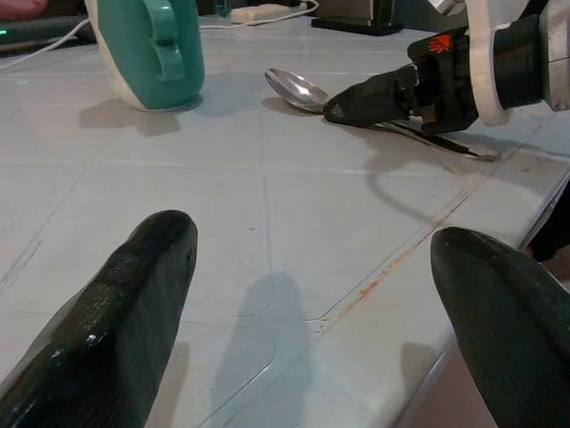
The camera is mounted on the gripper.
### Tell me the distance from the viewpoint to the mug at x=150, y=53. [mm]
The mug at x=150, y=53 sits about 246 millimeters away.

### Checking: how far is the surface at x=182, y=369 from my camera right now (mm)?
118 millimeters.

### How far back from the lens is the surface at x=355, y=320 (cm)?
13.3 centimeters.

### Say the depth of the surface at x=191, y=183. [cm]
About 21.0 centimeters from the camera.

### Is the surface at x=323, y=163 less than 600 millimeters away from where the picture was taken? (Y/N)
Y

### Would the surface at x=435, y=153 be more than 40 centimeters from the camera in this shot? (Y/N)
N

